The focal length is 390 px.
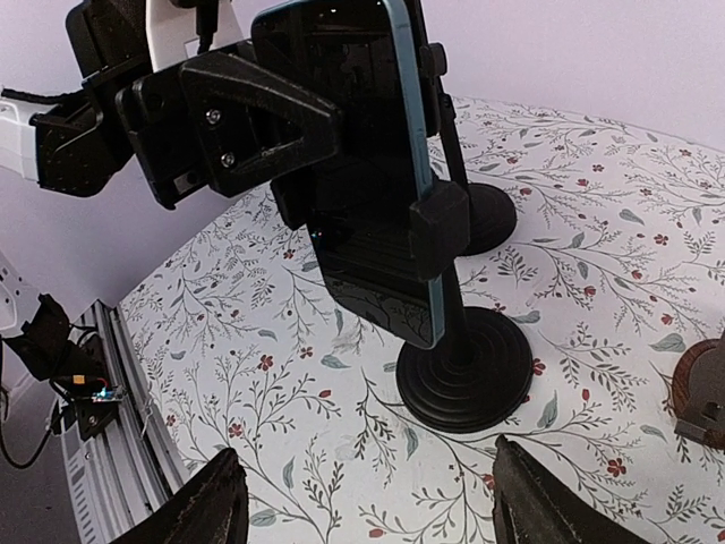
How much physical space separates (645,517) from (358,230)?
0.258 metres

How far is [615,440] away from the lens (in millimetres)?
215

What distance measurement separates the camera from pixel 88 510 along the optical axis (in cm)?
29.4

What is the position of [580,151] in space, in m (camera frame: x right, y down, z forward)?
(0.291, -0.159, 0.446)

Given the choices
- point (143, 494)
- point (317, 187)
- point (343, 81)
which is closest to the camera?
point (343, 81)

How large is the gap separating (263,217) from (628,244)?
19.67 inches

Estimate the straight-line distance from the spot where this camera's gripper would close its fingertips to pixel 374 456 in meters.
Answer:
0.202

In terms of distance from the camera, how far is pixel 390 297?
160 mm

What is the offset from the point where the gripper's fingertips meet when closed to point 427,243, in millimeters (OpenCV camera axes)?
(19, -61, 27)

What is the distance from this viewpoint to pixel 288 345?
38.4cm

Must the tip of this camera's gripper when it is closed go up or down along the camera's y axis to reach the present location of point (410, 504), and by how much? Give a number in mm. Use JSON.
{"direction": "down", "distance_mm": 114}

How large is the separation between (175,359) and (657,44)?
2.427 feet

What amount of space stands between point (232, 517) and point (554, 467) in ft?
0.747

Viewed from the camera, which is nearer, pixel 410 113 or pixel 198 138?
pixel 410 113

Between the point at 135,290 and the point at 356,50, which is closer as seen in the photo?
the point at 356,50

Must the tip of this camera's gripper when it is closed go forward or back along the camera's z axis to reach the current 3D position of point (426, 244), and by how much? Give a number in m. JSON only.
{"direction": "forward", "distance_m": 0.027}

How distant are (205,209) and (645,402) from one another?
731 mm

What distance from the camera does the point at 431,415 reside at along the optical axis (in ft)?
0.908

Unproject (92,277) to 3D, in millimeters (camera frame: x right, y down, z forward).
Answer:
(-500, 13, 592)

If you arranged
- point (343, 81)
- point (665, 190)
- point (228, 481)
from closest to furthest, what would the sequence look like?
point (228, 481), point (343, 81), point (665, 190)

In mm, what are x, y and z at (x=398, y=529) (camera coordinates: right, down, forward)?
(24, 181, 227)

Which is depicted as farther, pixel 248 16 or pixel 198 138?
pixel 248 16

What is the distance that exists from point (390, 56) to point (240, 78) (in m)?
0.063

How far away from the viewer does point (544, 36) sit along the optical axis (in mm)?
467

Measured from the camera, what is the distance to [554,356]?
0.917 ft

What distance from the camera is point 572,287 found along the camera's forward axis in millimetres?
317

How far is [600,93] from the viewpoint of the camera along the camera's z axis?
1.516ft
